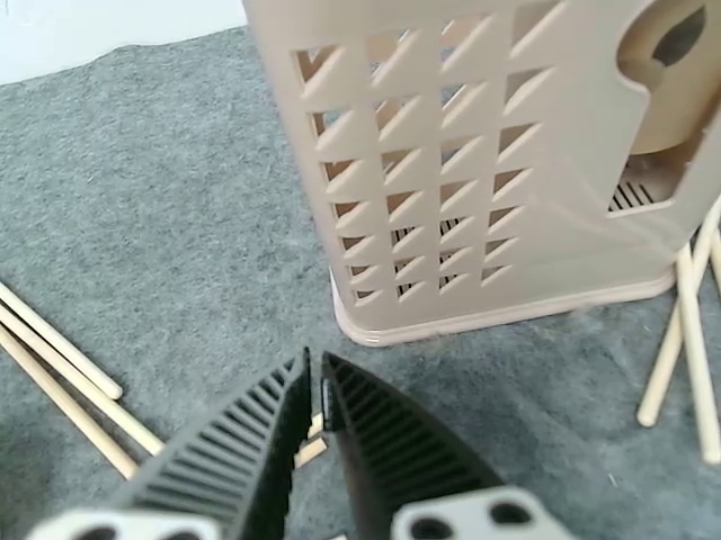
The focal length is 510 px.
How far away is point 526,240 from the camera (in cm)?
16.5

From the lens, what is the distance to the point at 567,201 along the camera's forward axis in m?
0.151

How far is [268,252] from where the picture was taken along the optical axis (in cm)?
23.5

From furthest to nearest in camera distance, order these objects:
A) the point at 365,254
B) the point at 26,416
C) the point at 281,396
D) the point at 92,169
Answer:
the point at 92,169 > the point at 26,416 > the point at 365,254 > the point at 281,396

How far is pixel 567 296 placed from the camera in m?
0.188

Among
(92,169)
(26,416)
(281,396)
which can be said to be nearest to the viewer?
(281,396)

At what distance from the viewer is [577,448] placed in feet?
0.549

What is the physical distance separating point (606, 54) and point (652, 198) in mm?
66

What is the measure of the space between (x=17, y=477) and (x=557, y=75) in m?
0.231

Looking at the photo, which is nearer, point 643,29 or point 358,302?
point 643,29

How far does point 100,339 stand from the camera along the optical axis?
226 millimetres

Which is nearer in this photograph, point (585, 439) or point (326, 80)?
point (326, 80)

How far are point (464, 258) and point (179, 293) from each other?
0.134 metres

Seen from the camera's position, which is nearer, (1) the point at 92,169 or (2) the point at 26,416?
(2) the point at 26,416

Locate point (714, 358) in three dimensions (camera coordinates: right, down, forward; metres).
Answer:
(0.120, 0.029, 0.172)

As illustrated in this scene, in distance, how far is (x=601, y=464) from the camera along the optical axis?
164 millimetres

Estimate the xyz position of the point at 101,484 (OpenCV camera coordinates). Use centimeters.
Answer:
(-9.5, 7.8, 18.9)

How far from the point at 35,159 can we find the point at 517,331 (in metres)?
0.290

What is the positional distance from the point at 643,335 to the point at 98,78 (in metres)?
0.350

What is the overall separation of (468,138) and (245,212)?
14.5 centimetres

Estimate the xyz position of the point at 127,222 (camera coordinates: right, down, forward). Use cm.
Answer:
(-11.8, -2.6, 26.1)

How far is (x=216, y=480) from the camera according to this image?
0.279ft

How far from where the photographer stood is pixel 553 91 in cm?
12.0
